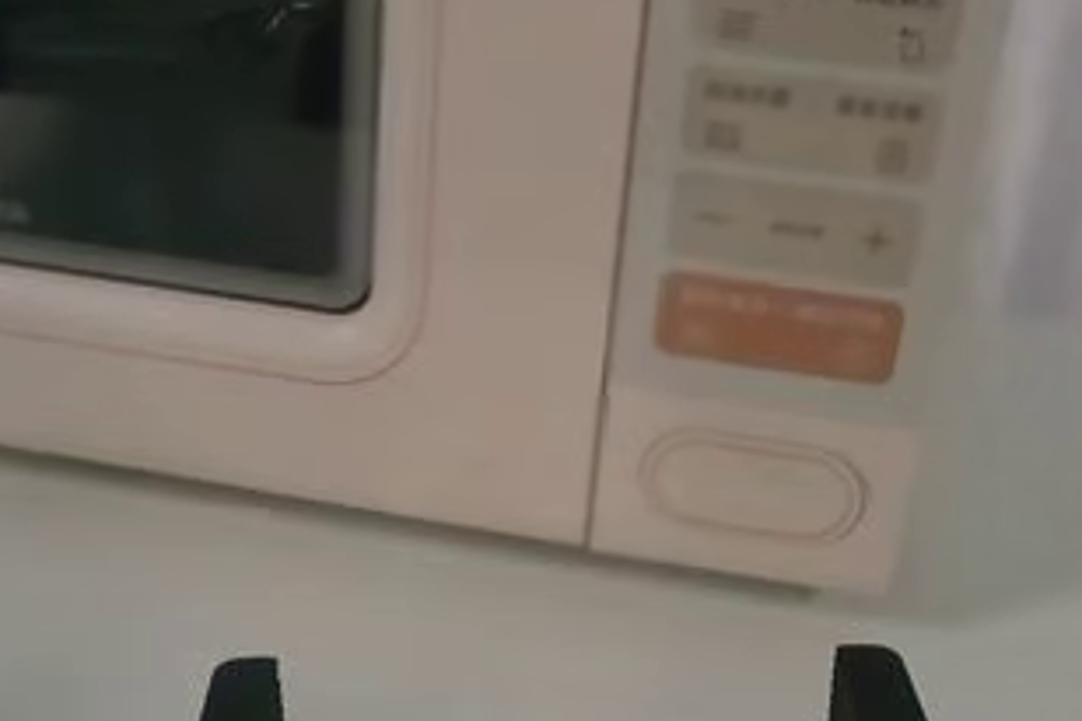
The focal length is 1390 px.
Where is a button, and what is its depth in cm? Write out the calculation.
Location: (709, 481)
Opposite edges: (645, 469), (862, 505)
Apparent span = √((862 − 645)² + (505 − 469)²) = 220 px
Real span ≈ 5.6 cm
Depth = focal length × real span / apparent span = 1390 × 5.6 / 220 = 35.4 cm
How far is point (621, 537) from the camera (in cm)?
36.6
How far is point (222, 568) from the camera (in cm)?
37.3
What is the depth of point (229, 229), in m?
0.363
